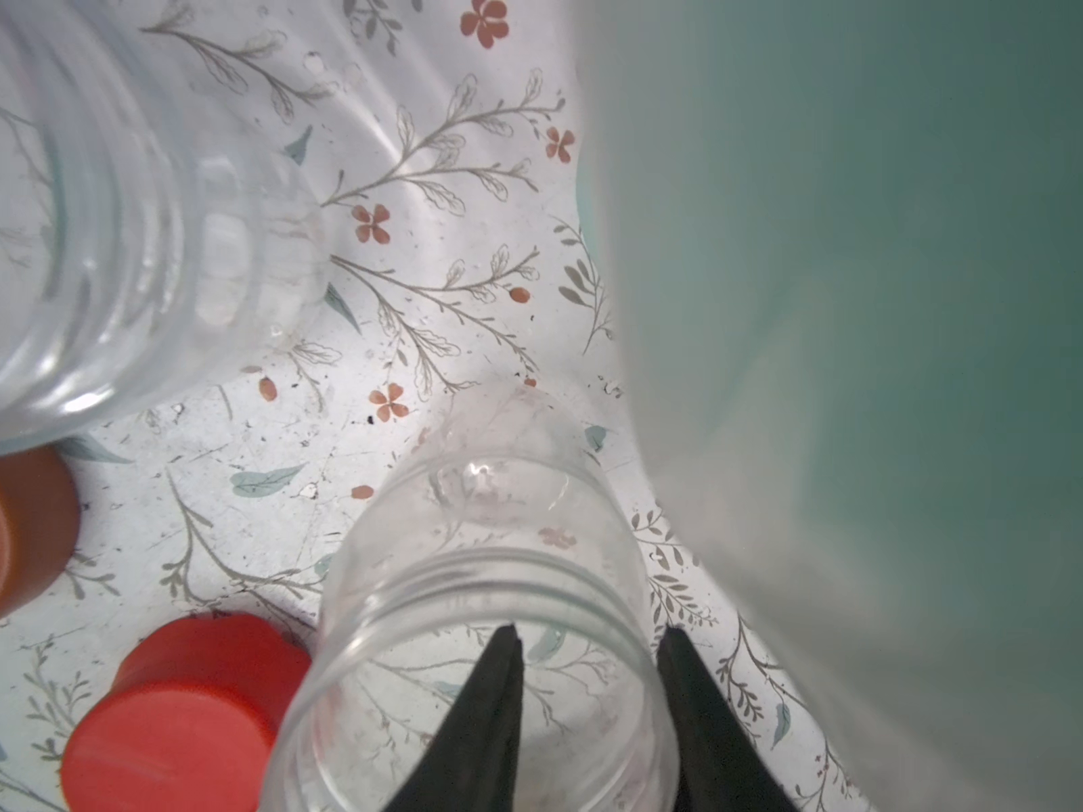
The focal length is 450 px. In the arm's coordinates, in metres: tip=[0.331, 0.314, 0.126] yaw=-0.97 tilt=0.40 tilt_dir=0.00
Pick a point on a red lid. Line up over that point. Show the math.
Red lid: at (168, 746)
Spot straight below the gripper: (535, 486)
Offset right in the image: about -0.129 m
Offset up in the image: about -0.069 m
Image right, in the arm's axes = (cos(yaw), sin(yaw)) = (cos(-0.97), sin(-0.97)) = (0.565, -0.825)
Image up, in the arm's axes = (-sin(yaw), cos(yaw)) = (0.825, 0.565)
Move = offset right * image right + offset up * image up = -0.129 * (0.565, -0.825) + (-0.069) * (0.825, 0.565) = (-0.130, 0.067) m
New position = tip + move = (0.331, 0.314) + (-0.130, 0.067) = (0.201, 0.381) m
Distance to move = sqrt((-0.130)^2 + 0.067^2) = 0.146 m
Lined up already (within 0.02 m)? 0.146 >= 0.02, so no
